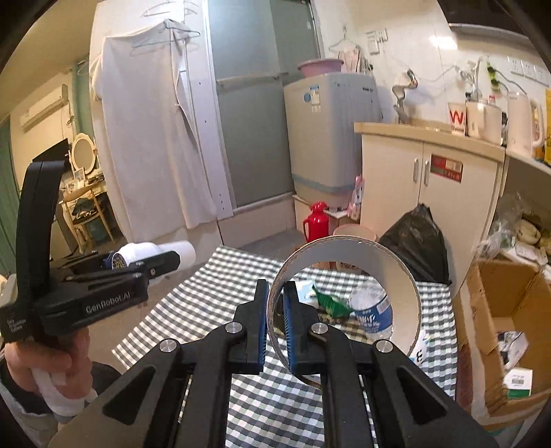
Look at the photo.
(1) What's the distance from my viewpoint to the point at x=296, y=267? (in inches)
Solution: 5.4
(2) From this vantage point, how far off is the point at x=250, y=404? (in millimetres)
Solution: 218
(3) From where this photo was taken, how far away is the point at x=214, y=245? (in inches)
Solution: 55.9
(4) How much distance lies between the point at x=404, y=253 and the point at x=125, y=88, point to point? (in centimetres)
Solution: 158.8
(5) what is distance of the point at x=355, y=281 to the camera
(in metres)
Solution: 0.408
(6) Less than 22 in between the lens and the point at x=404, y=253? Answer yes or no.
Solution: No
